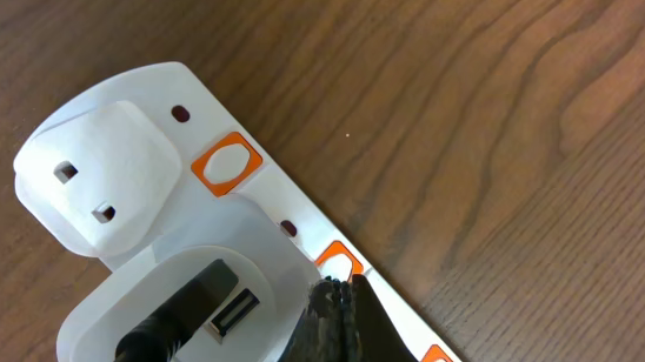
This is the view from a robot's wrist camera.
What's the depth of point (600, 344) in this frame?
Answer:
The depth is 6.7 inches.
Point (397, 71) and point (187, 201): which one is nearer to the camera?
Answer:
That would be point (187, 201).
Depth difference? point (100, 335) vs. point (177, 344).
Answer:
My estimate is 1.1 inches.
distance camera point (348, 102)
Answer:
It's 6.4 inches away.
